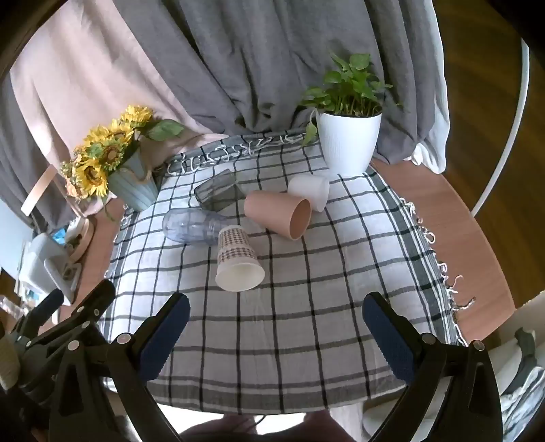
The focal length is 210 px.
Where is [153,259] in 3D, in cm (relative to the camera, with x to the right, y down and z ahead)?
(-26.5, 5.6, 39.9)

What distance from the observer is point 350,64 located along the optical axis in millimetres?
273

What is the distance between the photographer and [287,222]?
1.057 feet

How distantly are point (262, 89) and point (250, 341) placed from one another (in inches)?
20.08

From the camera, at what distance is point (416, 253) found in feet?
1.02

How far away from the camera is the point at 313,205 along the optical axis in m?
0.37

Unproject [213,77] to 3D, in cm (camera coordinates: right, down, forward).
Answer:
(-14.6, -37.0, 38.1)

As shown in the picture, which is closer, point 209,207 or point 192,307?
point 192,307

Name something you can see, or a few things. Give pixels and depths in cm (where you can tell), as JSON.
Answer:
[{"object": "green plant", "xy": [349, 139], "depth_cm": 36.5}, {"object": "pink cup", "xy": [279, 214], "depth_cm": 33.0}, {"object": "white cup", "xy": [310, 191], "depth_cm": 35.8}, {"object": "plaid band", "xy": [237, 260]}, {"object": "checked cloth", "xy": [307, 323], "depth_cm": 28.4}, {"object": "grey see-through cup", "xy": [220, 194]}]

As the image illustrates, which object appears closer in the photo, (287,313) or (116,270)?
(287,313)

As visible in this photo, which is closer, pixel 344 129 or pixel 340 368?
pixel 340 368

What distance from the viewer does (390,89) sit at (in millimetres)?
336

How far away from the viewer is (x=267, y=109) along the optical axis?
0.47 m

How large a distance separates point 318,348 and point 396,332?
22.6 centimetres

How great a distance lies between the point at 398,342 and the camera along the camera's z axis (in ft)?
0.22

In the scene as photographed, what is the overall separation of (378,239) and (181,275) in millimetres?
371

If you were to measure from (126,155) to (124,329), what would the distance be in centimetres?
39.2

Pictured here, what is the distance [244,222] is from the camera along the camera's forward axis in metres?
0.42
